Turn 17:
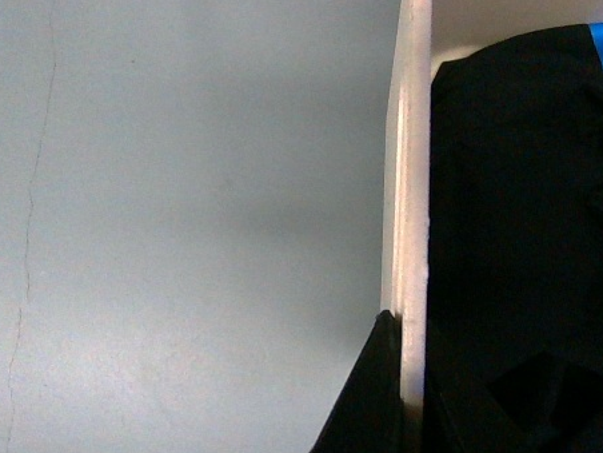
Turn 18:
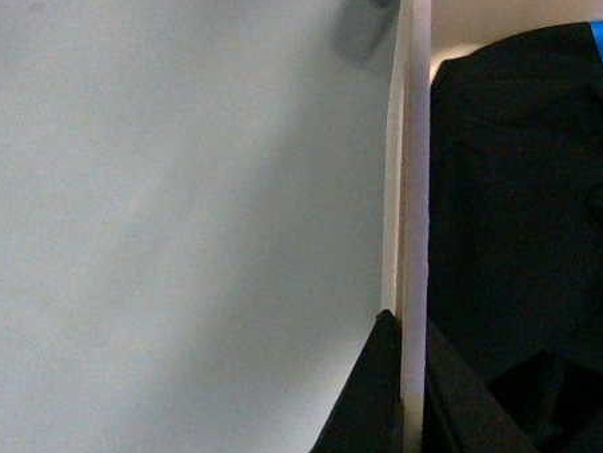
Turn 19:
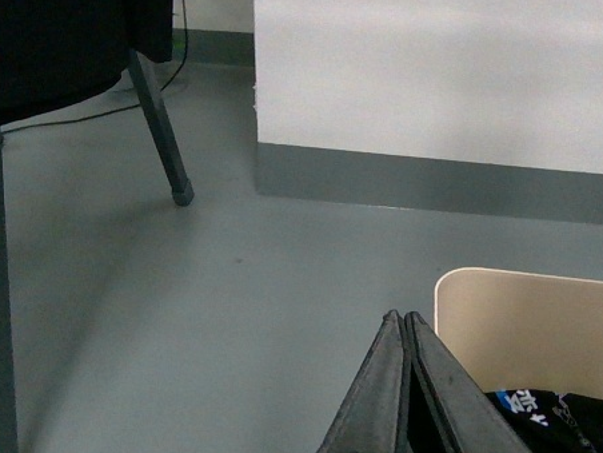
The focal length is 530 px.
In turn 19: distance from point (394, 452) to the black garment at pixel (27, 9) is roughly 0.401 m
